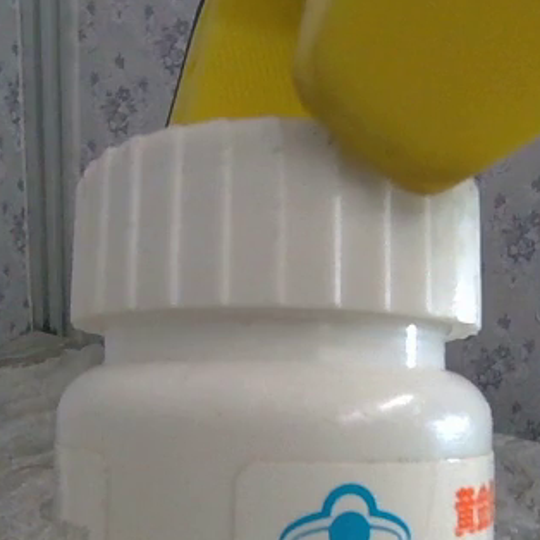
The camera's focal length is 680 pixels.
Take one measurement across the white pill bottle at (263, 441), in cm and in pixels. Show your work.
True size: about 3.8 cm
Opposite edges: (57, 441), (490, 441)
Size in the image = 490 - 57 = 433 px
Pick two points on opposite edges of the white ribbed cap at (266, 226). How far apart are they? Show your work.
True size: about 3.7 cm
Opposite edges: (75, 223), (478, 230)
Size in the image = sqrt((478 - 75)^2 + (230 - 223)^2) = 403 px
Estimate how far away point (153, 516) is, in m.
0.051
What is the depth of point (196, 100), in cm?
10.3
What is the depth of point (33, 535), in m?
0.424
